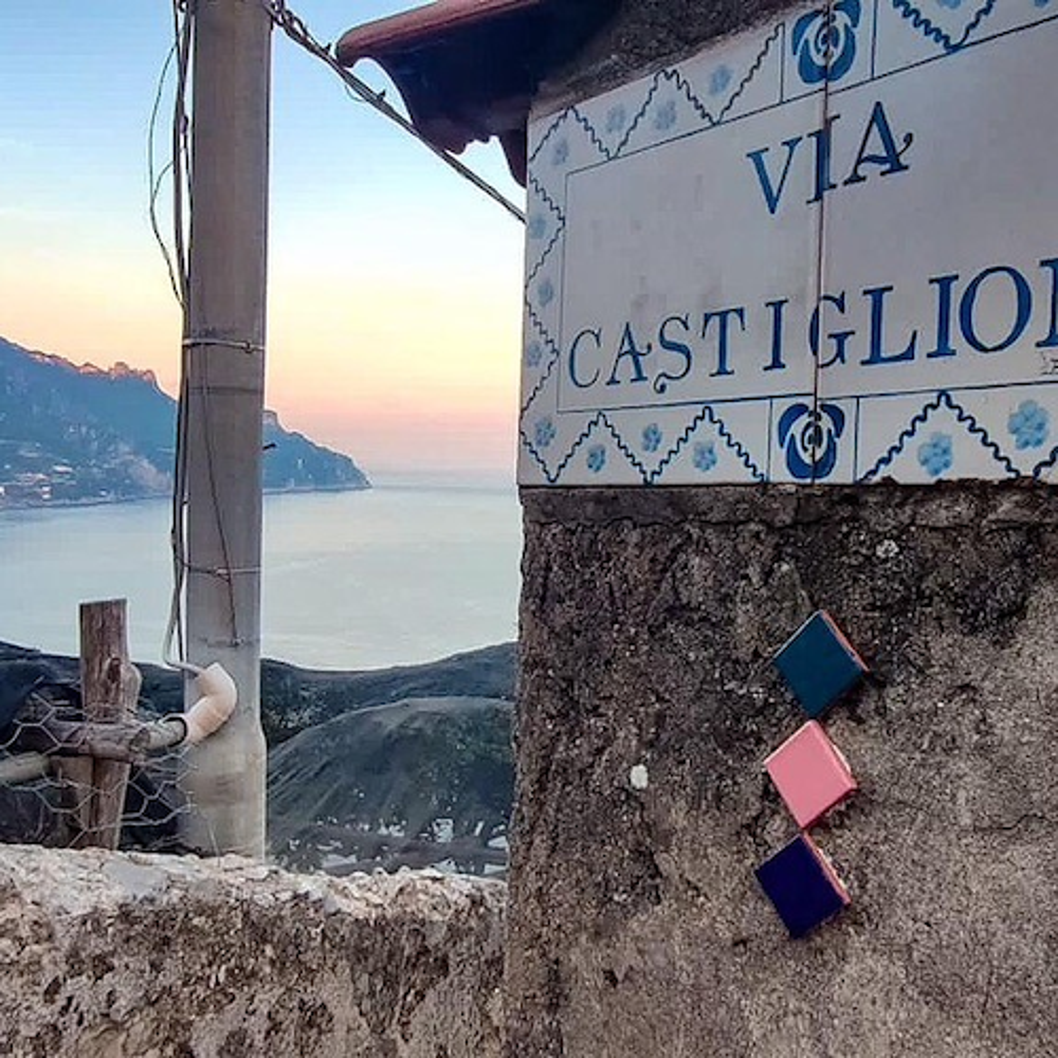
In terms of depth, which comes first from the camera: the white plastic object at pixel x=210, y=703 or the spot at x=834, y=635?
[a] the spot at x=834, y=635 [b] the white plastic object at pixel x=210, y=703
[a] the spot at x=834, y=635
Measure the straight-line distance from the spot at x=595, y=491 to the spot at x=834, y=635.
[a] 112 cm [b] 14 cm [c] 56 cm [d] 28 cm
[d] 28 cm
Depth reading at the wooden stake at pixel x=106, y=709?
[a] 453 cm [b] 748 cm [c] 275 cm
[c] 275 cm
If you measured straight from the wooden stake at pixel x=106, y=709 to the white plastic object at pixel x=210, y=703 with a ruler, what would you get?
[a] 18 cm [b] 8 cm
[a] 18 cm
